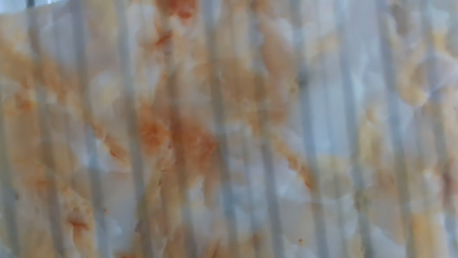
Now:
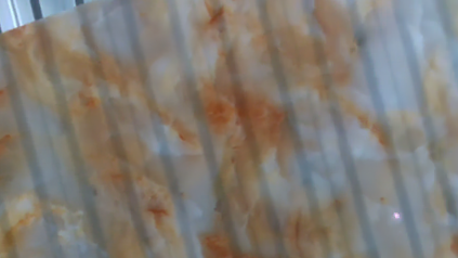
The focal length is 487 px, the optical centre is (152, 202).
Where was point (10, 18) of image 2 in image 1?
out of view
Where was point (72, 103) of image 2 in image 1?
[6, 104]
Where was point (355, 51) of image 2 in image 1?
[295, 92]
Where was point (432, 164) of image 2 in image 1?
[355, 213]
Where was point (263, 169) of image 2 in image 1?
[189, 196]
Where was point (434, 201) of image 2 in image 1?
[353, 250]
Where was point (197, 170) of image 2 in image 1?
[123, 188]
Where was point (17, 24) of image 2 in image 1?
out of view
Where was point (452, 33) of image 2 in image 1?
[392, 87]
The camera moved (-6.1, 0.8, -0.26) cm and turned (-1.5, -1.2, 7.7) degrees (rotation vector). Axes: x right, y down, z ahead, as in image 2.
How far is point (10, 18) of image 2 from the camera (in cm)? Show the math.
Same point in image 1: out of view, so can't triangulate
Estimated depth ≈ 45.2 cm
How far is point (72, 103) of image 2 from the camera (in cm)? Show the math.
Same point in image 1: (6, 104)
Lens distortion: small
Corrected for the turn = (6, 104) rotated by (1.5, 1.2, -7.7) degrees = (4, 111)
Shift in x = 4 - 72 = -68 px
Pixels from centre = 4 - 152 = -148 px
Depth = (focal length · move right - pixels from centre · move ahead) / shift = (487 · (-6.1) - (-148) · (-0.26)) / (-68) = (-2970.7 - 38.48) / (-68) = -3009.18 / (-68) = 44.3 cm
